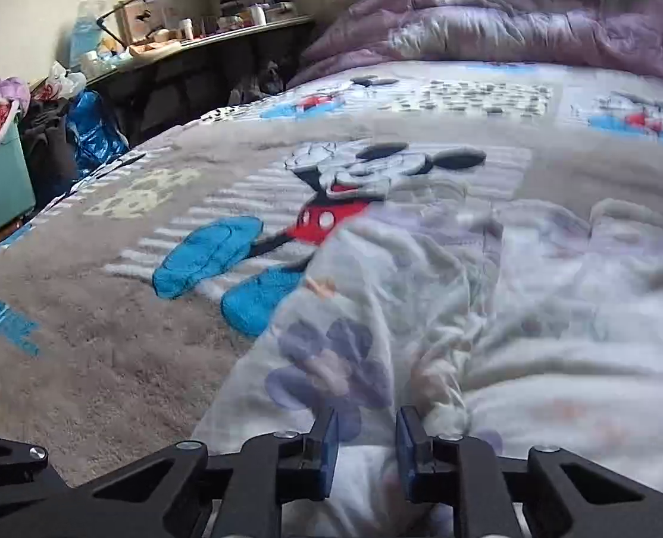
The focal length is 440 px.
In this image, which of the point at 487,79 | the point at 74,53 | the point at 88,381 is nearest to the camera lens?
the point at 88,381

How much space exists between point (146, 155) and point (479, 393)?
78.0cm

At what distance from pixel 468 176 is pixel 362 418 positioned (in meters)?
0.313

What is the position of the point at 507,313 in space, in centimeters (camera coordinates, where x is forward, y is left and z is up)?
(17.8, -7.5, -1.8)

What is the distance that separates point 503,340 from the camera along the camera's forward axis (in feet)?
0.545

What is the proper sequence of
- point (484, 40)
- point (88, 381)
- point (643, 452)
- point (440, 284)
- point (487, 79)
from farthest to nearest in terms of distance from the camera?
point (484, 40)
point (487, 79)
point (88, 381)
point (440, 284)
point (643, 452)

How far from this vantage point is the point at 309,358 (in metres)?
0.160

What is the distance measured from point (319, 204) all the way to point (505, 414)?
0.975ft

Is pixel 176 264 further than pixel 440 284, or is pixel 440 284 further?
pixel 176 264

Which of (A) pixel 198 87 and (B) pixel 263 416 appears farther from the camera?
(A) pixel 198 87

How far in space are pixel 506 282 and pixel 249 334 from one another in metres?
0.144

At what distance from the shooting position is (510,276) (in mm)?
202

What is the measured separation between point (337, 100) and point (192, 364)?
2.328 ft

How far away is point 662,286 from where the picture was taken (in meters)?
0.180

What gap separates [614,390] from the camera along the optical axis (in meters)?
0.131

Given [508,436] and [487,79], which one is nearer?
[508,436]

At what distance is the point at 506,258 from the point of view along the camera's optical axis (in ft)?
0.712

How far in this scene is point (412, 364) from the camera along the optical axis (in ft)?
0.492

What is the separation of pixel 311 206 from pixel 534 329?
260 mm

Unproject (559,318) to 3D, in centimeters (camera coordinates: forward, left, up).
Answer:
(17.0, -9.6, -1.9)

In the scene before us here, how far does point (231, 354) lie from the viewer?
0.786 ft

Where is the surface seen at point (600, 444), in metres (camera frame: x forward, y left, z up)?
(0.115, -0.086, -0.055)

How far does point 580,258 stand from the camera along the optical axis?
208 mm
